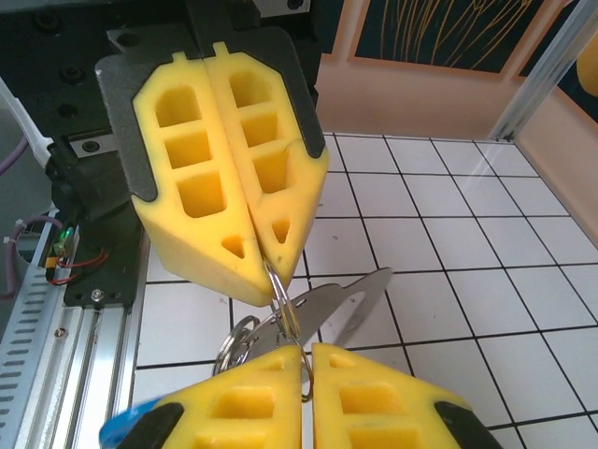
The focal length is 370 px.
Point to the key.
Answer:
[318, 305]

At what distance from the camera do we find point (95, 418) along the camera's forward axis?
1.114 feet

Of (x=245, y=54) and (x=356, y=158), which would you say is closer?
(x=245, y=54)

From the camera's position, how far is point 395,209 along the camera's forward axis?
23.07 inches

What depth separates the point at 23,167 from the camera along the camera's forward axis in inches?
20.11

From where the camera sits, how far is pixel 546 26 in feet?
2.185

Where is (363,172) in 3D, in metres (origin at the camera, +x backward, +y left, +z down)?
(-0.630, -0.110, -0.095)

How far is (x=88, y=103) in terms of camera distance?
0.387 feet

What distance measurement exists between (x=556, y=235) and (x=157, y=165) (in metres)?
0.703

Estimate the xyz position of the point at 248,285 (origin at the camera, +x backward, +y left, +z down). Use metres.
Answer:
(-0.091, 0.013, 0.014)

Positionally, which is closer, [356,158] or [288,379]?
[288,379]

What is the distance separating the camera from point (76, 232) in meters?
0.461

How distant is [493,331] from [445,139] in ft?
1.353

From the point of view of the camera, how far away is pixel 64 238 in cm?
43.7

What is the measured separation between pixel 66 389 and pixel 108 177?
208mm

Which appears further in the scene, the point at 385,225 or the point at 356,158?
the point at 356,158

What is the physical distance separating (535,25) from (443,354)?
0.618m

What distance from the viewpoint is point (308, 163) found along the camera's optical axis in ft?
0.318
